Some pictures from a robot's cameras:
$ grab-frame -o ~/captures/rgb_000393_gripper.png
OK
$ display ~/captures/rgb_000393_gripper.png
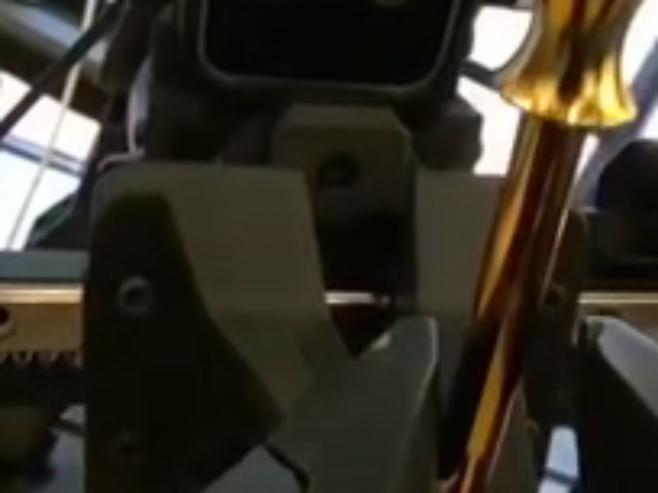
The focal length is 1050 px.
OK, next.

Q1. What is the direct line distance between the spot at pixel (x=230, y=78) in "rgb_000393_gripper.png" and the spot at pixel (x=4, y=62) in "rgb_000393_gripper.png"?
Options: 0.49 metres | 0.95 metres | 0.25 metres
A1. 0.95 metres

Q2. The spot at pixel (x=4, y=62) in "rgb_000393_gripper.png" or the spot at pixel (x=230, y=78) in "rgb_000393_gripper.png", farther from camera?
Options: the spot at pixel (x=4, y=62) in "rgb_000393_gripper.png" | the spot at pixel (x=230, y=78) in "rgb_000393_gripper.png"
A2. the spot at pixel (x=4, y=62) in "rgb_000393_gripper.png"

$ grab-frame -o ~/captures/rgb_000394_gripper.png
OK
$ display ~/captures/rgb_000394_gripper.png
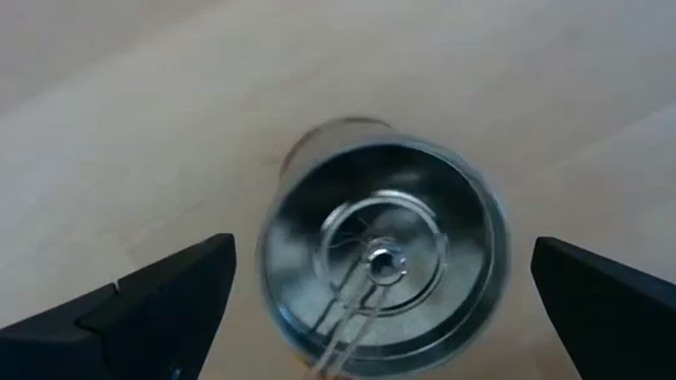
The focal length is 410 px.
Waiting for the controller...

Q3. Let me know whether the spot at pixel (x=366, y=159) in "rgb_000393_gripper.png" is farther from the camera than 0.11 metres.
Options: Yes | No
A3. Yes

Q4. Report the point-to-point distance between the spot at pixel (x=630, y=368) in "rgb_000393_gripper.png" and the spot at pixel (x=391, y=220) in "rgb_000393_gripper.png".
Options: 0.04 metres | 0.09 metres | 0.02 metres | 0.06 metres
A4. 0.09 metres

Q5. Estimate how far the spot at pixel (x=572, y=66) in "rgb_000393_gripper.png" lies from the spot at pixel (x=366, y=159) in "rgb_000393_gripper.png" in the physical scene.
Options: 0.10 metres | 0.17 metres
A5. 0.10 metres

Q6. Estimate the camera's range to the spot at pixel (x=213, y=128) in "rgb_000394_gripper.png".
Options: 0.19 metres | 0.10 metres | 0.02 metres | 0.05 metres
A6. 0.19 metres

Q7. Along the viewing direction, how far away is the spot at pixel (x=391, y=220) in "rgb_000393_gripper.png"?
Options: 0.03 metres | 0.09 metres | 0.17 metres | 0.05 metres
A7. 0.17 metres

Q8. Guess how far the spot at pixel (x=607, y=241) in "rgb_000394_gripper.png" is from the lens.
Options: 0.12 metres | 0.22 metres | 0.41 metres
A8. 0.22 metres

